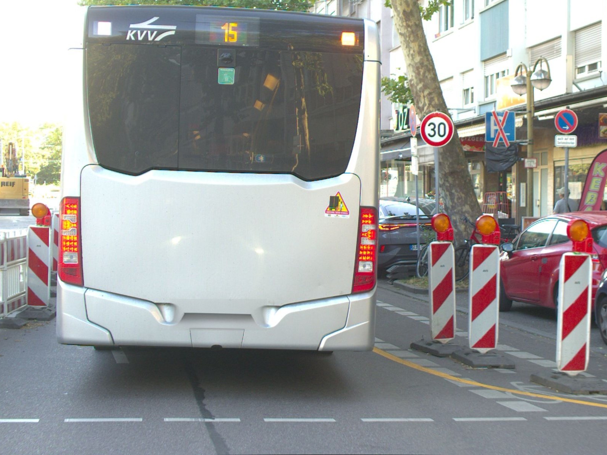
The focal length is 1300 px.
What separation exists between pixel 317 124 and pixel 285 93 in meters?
0.33

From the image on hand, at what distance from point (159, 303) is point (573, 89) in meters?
19.4

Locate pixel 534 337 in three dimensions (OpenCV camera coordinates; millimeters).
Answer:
(2823, 1338, 15843)

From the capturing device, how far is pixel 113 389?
1066 cm

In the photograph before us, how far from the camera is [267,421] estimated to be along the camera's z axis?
30.4 feet

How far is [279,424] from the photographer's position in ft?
30.2

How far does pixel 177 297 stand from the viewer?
32.1 ft

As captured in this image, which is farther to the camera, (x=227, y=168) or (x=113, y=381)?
(x=113, y=381)

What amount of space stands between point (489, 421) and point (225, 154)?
2.79 m

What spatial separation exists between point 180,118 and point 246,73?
60cm

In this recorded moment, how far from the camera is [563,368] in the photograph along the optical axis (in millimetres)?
12774

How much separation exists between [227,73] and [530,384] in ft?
13.8

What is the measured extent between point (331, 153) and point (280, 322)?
1.33 meters

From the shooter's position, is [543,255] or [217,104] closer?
[217,104]

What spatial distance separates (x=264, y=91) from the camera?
981 centimetres

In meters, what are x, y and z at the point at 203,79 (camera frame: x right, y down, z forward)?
(-0.75, -1.10, 9.74)

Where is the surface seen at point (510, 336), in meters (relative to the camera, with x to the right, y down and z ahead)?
(2.53, 1.33, 15.84)

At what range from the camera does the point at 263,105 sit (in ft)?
32.1

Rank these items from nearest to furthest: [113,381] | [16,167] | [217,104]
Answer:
1. [217,104]
2. [113,381]
3. [16,167]

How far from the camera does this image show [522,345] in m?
14.9

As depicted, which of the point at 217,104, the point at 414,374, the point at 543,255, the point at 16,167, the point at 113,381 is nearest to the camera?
the point at 217,104

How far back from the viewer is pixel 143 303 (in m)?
9.75

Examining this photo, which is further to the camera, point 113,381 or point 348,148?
point 113,381
